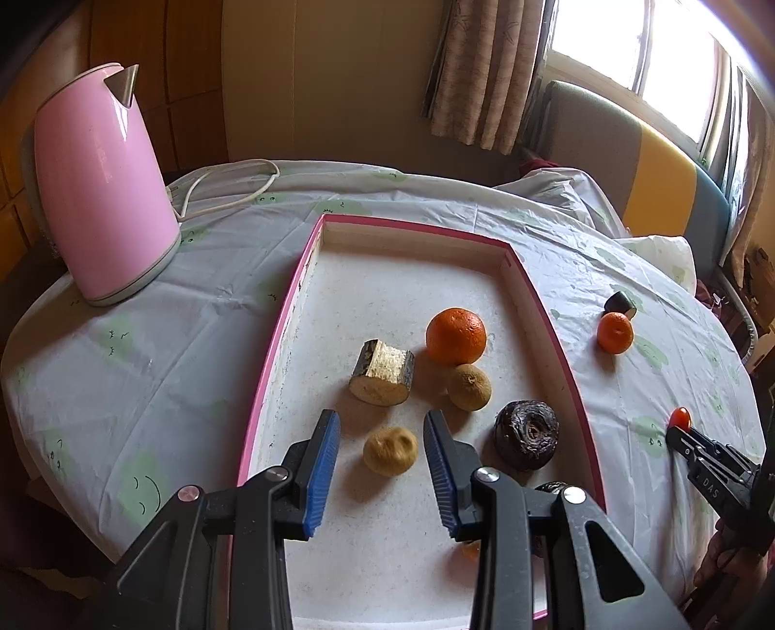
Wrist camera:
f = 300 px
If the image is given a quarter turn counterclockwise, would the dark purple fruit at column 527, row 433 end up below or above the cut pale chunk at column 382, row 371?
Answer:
above
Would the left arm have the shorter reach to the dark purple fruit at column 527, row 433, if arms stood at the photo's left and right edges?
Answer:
no
